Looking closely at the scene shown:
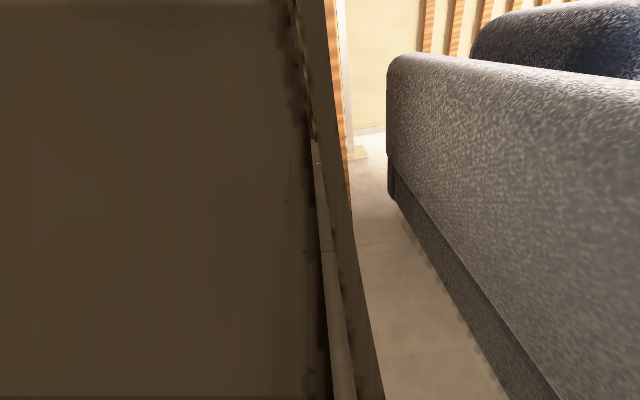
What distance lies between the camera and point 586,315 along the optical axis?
0.359 meters

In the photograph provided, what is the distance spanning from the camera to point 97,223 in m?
0.083

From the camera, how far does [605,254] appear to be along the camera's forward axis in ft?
1.056

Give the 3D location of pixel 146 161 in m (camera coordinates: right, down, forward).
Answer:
(-0.079, -0.018, 0.112)

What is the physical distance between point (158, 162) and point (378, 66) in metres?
2.836

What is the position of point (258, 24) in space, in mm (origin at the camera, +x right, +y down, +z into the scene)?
(-120, -341, 476)

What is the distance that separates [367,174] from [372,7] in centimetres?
155.0

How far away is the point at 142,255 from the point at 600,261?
1.667ft

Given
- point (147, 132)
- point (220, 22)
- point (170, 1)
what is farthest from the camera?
point (220, 22)

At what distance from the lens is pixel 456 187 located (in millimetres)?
659

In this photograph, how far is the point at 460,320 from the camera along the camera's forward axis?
1.020 m

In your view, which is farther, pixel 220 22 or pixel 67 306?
pixel 220 22

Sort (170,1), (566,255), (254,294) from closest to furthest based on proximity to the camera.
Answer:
1. (170,1)
2. (254,294)
3. (566,255)

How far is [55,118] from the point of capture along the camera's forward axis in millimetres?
75

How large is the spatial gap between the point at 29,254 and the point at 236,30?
331 millimetres

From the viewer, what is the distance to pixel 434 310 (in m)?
1.069

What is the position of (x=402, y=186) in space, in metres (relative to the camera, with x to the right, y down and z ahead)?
(0.438, -0.072, 1.302)

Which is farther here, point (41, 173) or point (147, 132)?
point (147, 132)

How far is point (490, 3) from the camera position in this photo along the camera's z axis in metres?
2.224

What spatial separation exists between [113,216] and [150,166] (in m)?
0.032

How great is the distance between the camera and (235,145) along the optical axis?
9.28 inches

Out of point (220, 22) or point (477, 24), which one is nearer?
point (220, 22)

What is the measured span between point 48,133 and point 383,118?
3.006 metres
